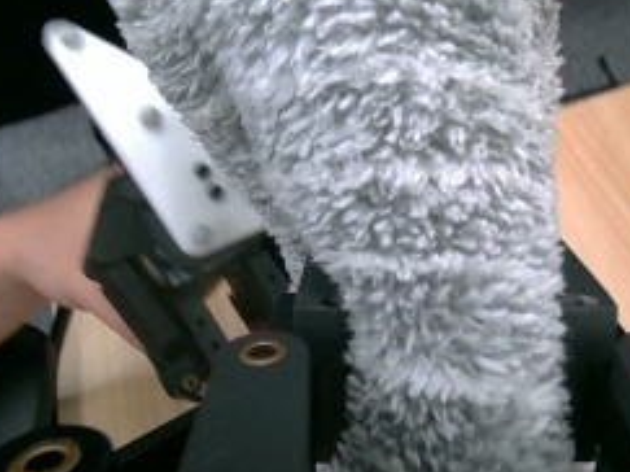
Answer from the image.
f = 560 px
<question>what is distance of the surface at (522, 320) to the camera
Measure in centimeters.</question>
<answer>7.0 centimetres</answer>
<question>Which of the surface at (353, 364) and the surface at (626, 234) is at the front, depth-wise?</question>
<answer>the surface at (353, 364)</answer>
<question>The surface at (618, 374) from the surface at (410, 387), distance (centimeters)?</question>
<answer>2.6 centimetres</answer>
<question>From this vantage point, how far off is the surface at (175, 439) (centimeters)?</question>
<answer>7.3 centimetres</answer>
